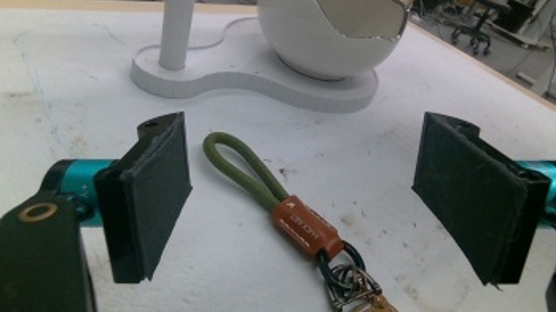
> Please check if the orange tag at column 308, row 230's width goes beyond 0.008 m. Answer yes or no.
Yes
